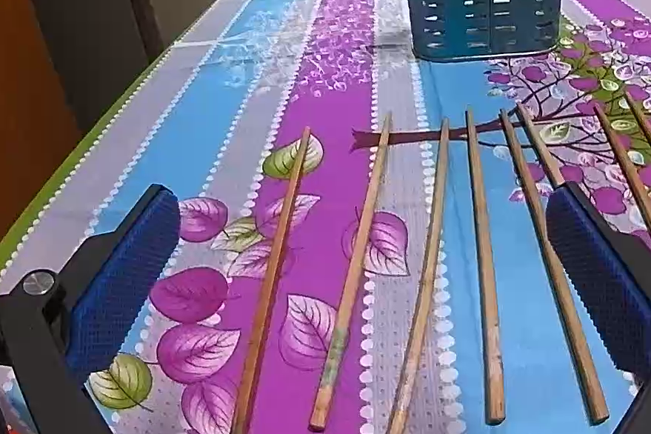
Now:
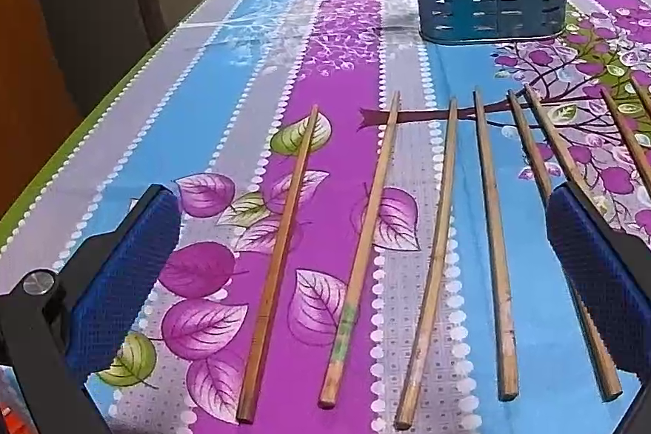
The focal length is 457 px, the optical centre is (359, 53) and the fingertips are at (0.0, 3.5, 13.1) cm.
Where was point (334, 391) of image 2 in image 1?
[324, 415]
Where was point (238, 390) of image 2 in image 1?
[231, 413]
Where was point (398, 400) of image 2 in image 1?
[387, 424]
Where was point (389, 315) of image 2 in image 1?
[379, 340]
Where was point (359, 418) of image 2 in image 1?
out of view
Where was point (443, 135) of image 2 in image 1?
[435, 157]
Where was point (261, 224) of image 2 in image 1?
[253, 249]
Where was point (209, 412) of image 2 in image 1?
out of view
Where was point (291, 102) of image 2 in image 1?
[283, 124]
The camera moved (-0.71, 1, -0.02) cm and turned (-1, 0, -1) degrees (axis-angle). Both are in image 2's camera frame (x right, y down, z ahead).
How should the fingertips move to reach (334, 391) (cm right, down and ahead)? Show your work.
Same point in image 1: (324, 415)
Lens distortion: too large to triangulate
Depth by eye ≈ 14.8 cm
Right of the camera ≈ -1.0 cm
Down from the camera ≈ 13.7 cm
Offset = (right, down, depth) - fingertips = (-1.0, 13.7, 14.8) - (0.0, 3.5, 13.1) = (-1.0, 10.2, 1.7) cm
Between the fingers? no
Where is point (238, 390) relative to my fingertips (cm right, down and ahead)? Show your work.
Same point in image 1: (231, 413)
Lens distortion: too large to triangulate
Depth by eye ≈ 15.3 cm
Right of the camera ≈ -5.3 cm
Down from the camera ≈ 14.6 cm
Offset = (right, down, depth) - fingertips = (-5.3, 14.6, 15.3) - (0.0, 3.5, 13.1) = (-5.3, 11.1, 2.2) cm
Between the fingers? no
